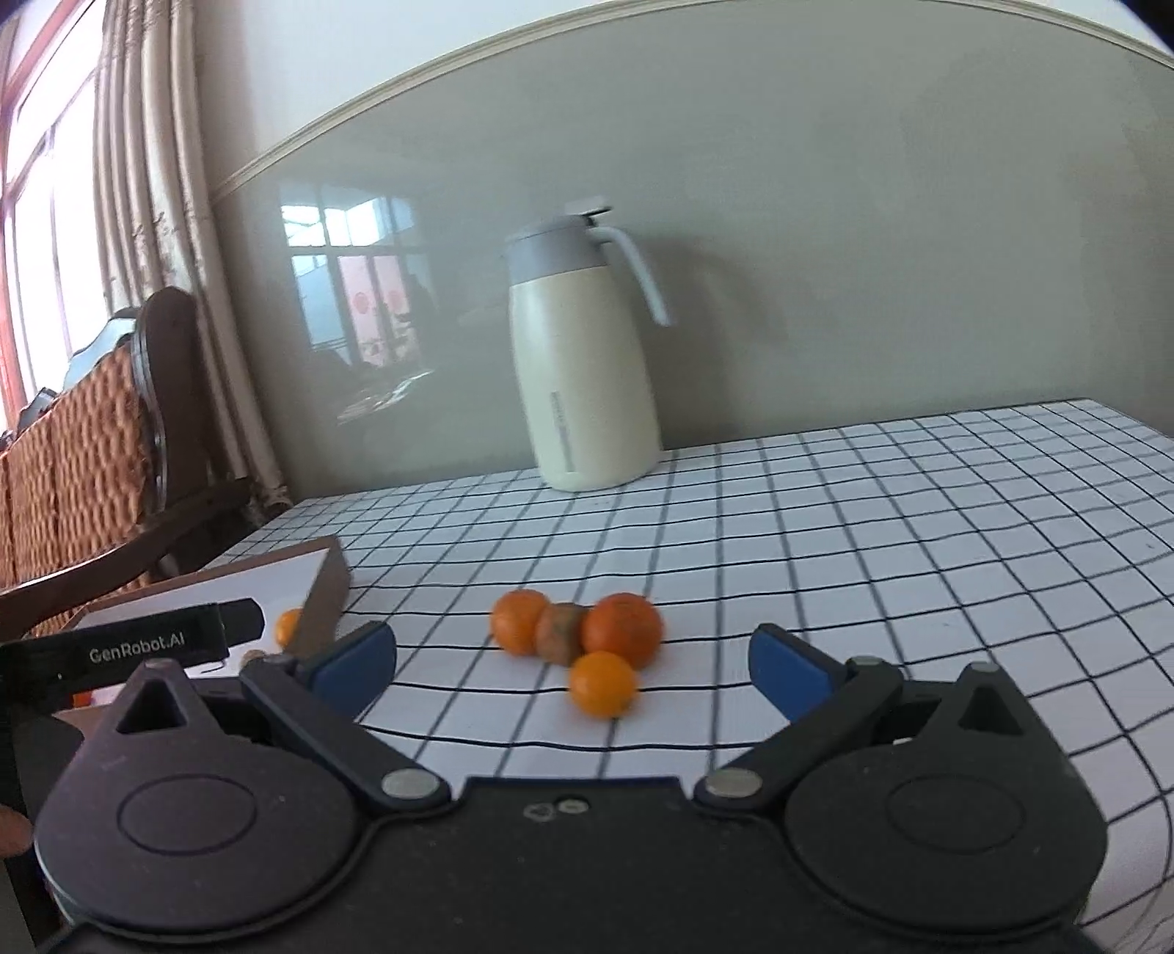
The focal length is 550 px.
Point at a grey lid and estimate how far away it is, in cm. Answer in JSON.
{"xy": [553, 255], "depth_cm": 48.2}
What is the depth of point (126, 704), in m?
0.06
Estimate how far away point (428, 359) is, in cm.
68.7
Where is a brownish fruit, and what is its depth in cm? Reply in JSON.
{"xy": [560, 634], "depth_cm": 28.1}
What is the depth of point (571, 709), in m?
0.26
